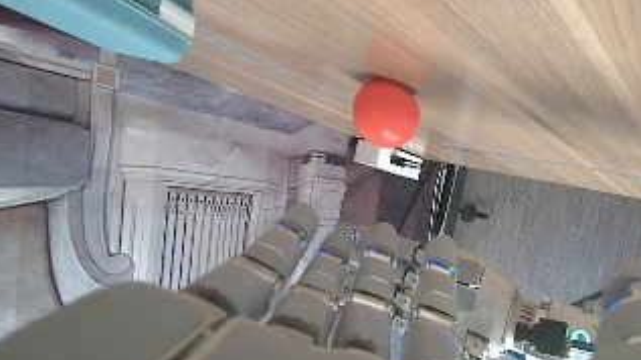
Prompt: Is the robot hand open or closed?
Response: Open, with fingers extended

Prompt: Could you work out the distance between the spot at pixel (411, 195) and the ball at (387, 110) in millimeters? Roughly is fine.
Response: Roughly 662 millimetres

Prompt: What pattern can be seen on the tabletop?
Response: The tabletop has a streaky wood grain pattern.

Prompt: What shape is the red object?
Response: The red object is round, like a ball.

